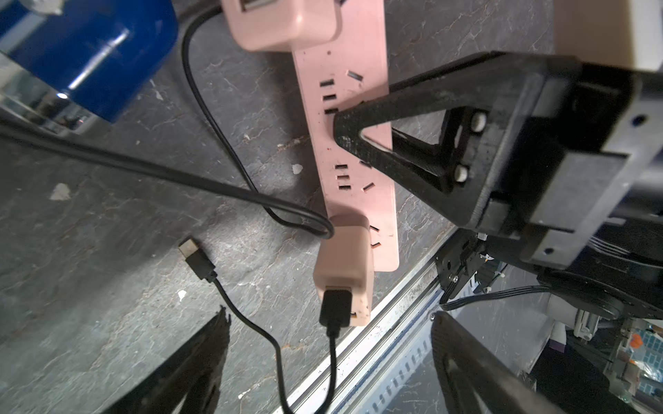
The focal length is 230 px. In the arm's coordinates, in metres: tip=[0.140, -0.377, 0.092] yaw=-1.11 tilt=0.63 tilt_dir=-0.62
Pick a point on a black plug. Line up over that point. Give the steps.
Black plug: pixel (337, 299)
Where the gripper would land: (321, 317)
Gap right in the picture ≈ 0.011 m
Gap up in the picture ≈ 0.004 m
Picture right, in the arm's axes = (cos(yaw), sin(yaw)) = (cos(-1.11), sin(-1.11)) = (0.445, -0.896)
Picture up, in the arm's axes = (-sin(yaw), cos(yaw)) = (0.896, 0.445)
Move = gap right × picture right + gap up × picture up = 0.011 × (0.445, -0.896) + 0.004 × (0.896, 0.445) = (0.008, -0.008) m
Target = tip + move = (0.140, -0.377) + (0.008, -0.008) = (0.148, -0.385) m
Distance to move = √(0.008² + (-0.008)²) = 0.011 m
Lined up before moving (within 0.02 m)? 0.011 < 0.02, so yes
